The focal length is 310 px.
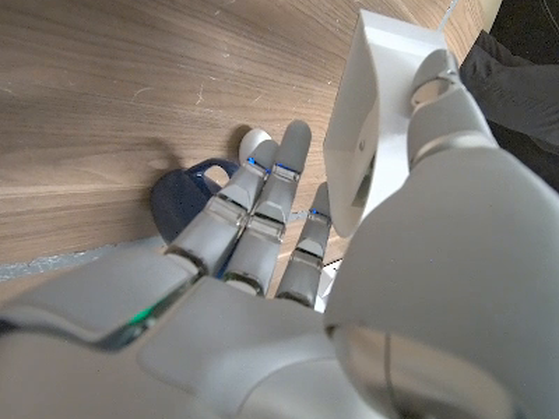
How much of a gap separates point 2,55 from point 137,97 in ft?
0.28

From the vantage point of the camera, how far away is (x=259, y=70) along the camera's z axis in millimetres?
363

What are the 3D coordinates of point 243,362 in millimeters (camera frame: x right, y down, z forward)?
(-6, 27, 59)

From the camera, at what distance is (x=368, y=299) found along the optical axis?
5.9cm

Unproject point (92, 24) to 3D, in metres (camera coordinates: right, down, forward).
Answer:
(-0.129, -0.120, 0.248)

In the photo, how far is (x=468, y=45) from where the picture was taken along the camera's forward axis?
2.382 ft

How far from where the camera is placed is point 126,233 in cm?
36.4

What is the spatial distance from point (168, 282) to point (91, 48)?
24.3cm

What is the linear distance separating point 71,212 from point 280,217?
0.852 feet

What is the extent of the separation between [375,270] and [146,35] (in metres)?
0.28

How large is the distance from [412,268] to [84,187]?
320mm

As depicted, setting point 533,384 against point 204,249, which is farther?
point 204,249

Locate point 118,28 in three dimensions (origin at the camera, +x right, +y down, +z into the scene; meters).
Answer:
(-0.117, -0.124, 0.259)

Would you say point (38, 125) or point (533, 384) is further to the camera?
point (38, 125)

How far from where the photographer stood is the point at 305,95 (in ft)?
1.43

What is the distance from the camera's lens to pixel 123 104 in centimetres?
29.1

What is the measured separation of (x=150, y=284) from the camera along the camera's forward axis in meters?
0.07

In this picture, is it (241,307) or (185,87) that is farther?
(185,87)

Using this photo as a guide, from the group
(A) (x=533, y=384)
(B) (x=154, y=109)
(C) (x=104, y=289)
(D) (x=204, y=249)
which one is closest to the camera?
(A) (x=533, y=384)

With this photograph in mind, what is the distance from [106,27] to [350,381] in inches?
11.21

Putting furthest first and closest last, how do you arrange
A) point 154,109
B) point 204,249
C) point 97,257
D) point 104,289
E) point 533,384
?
point 97,257 → point 154,109 → point 204,249 → point 104,289 → point 533,384

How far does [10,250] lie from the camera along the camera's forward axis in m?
0.29

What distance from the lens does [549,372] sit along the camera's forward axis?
0.136 feet
